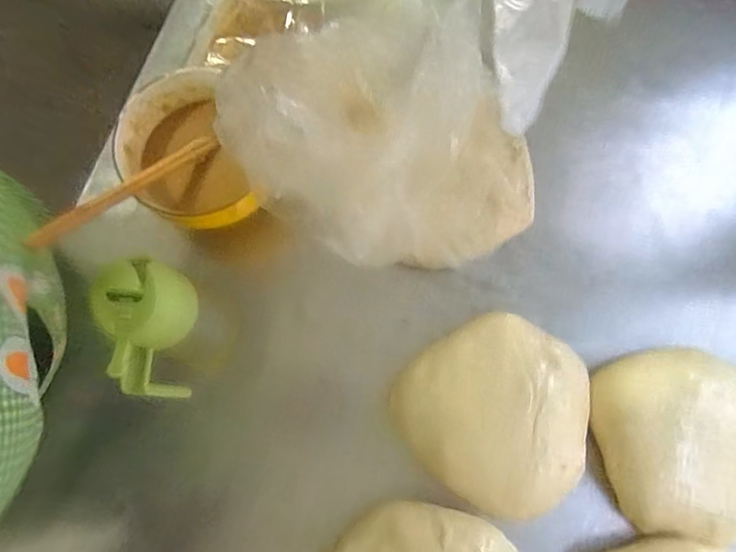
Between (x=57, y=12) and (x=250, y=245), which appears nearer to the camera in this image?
(x=250, y=245)

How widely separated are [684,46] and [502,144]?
0.899ft

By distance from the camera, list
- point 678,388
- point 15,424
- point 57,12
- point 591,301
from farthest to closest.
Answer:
point 57,12, point 591,301, point 678,388, point 15,424

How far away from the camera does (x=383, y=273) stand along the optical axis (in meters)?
0.50

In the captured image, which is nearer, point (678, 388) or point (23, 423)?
point (23, 423)

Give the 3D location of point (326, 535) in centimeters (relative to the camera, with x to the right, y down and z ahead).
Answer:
(-3.7, 23.4, 44.8)

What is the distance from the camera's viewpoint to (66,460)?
1.562ft

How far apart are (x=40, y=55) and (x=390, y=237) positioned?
5.640 ft

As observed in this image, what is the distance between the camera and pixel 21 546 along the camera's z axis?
0.46m

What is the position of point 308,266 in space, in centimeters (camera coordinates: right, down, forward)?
(-6.1, -1.0, 50.6)

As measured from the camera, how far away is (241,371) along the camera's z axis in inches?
19.50

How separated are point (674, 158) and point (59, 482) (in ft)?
2.33

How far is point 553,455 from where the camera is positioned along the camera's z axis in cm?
42.6

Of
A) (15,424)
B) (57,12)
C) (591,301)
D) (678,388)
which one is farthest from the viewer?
(57,12)

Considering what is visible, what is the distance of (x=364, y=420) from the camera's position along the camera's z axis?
487 mm

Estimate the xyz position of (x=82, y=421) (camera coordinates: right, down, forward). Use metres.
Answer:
(-0.281, 0.143, 0.488)

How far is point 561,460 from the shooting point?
425mm

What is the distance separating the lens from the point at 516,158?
1.622ft

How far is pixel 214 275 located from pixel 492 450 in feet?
1.03

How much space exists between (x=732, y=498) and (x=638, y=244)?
24.2 cm

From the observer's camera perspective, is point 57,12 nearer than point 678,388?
No

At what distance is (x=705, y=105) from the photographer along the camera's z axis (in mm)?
557

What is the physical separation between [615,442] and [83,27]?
1829 mm
